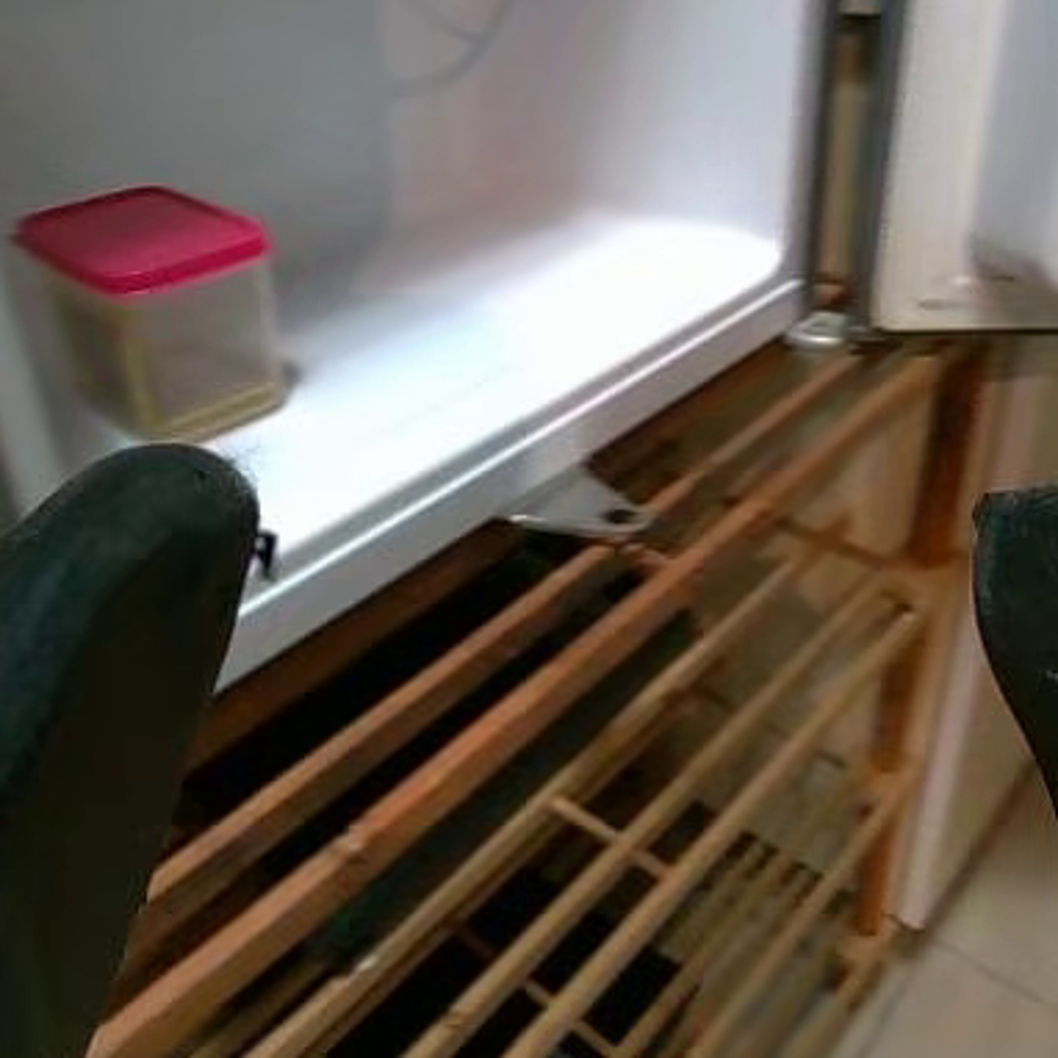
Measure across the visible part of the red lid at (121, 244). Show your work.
True size ≈ 6.6 cm
Endpoints: (47, 263), (238, 215)
Size in pixels = √((238 − 47)² + (263 − 215)²) = 197 px
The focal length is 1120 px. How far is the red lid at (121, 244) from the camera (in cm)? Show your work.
Distance = focal length × true size ÷ size in pixels = 1120 × 6.6 ÷ 197 = 37.5 cm
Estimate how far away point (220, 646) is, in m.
0.096
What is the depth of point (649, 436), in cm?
47.7
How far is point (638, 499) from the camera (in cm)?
45.3
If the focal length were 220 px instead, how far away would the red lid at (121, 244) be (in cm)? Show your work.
Distance = focal length × true size ÷ size in pixels = 220 × 6.6 ÷ 197 = 7.4 cm
